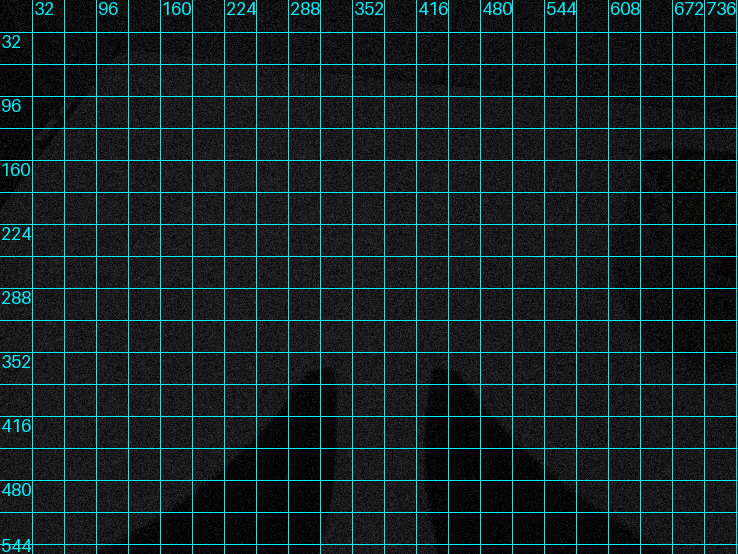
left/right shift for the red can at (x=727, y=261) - Right: 24.2 cm.
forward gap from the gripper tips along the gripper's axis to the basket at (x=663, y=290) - 23.7 cm.
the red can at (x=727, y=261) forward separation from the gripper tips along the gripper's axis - 27.0 cm.
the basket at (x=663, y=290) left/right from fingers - Right: 18.5 cm.
